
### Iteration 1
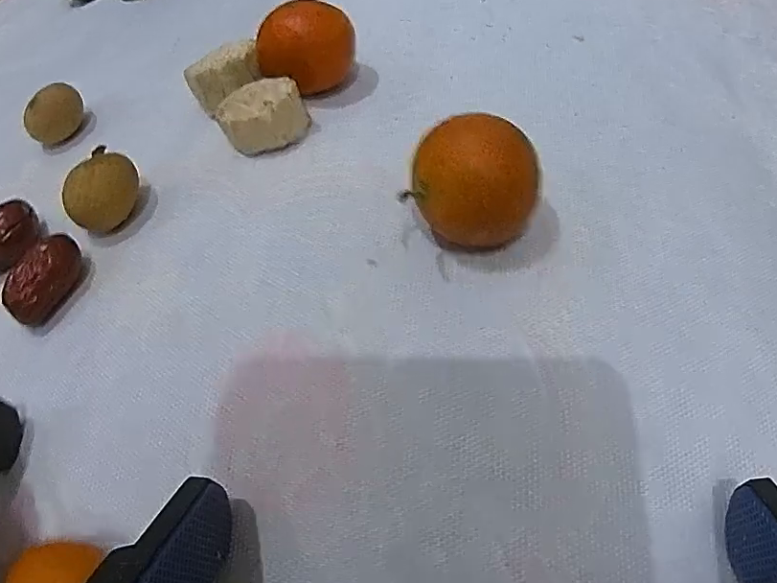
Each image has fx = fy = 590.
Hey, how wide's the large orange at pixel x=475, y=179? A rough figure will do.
1 inch.

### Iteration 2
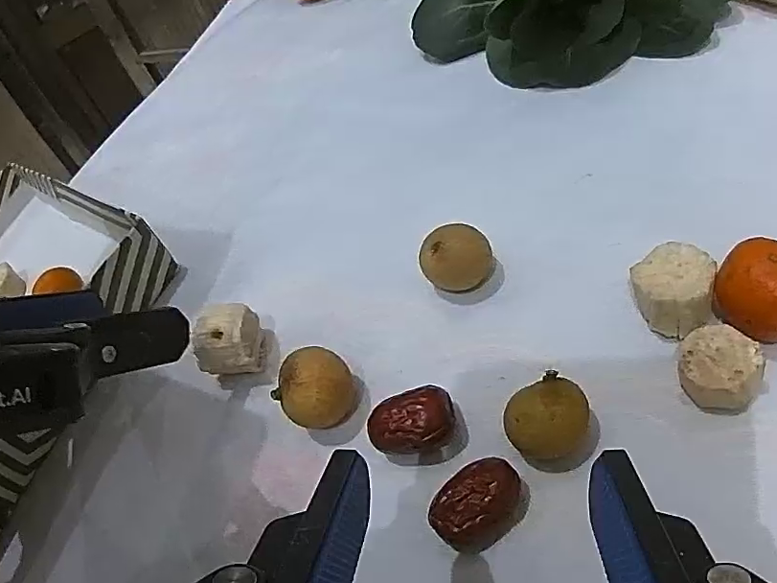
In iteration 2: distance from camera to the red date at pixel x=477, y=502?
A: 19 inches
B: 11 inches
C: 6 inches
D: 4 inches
C
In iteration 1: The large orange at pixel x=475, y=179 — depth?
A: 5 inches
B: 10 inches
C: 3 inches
A
